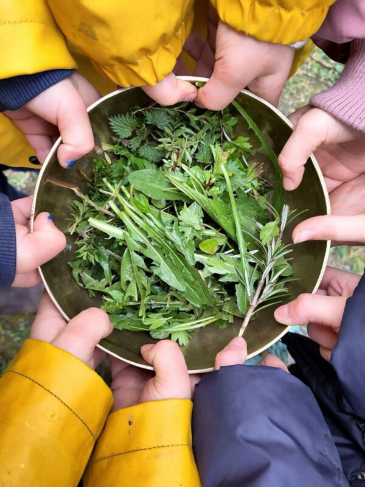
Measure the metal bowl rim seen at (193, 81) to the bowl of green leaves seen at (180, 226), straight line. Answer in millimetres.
96 millimetres.
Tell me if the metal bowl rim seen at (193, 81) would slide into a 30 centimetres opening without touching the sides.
Yes.
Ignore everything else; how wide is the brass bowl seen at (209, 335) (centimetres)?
19.9 centimetres.
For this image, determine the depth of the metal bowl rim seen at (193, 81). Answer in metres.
0.379 metres.
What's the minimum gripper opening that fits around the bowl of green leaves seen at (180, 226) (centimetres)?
20.2 centimetres.
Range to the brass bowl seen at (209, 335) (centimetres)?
41.4 centimetres.
